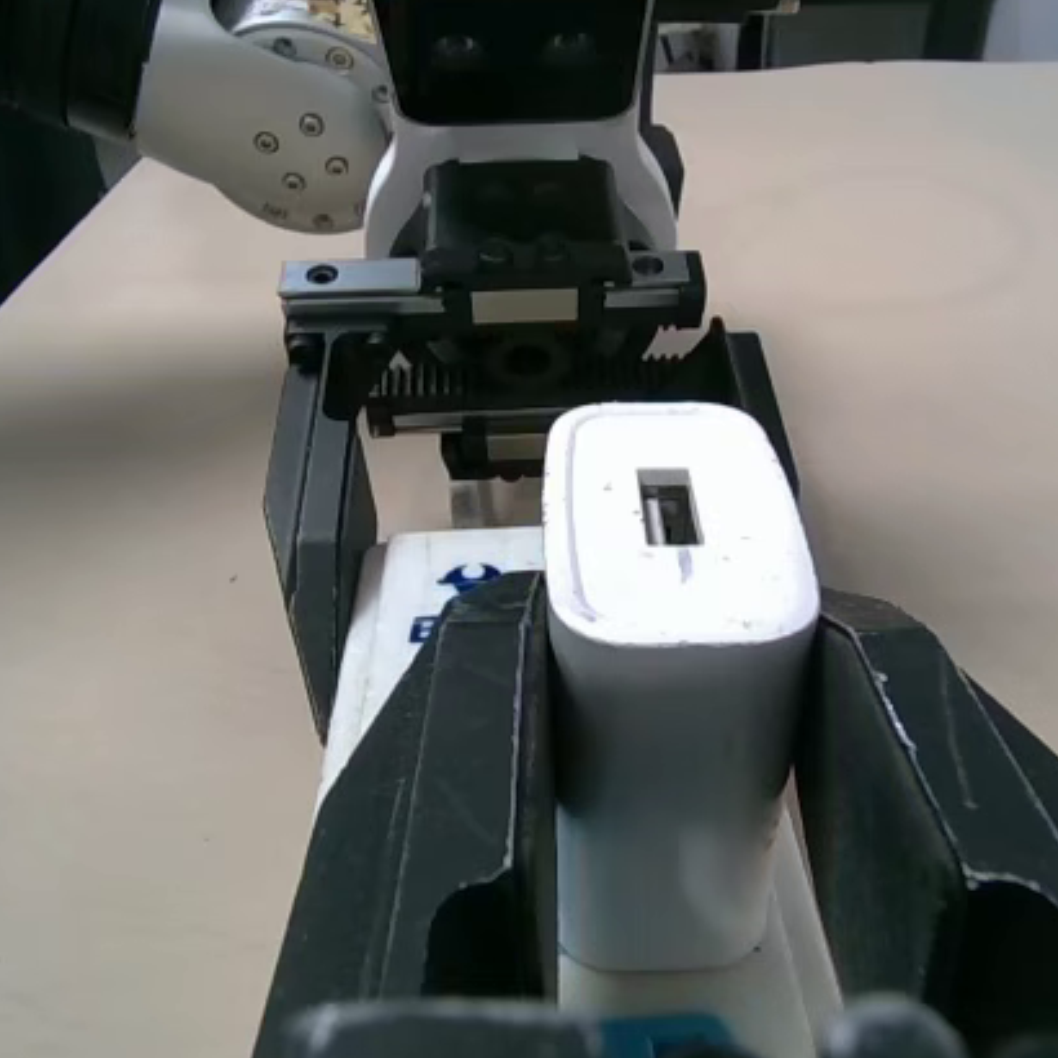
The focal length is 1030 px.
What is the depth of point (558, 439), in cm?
10.4
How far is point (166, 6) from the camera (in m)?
0.223
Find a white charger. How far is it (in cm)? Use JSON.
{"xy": [679, 664], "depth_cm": 8.0}
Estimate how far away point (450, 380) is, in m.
0.199
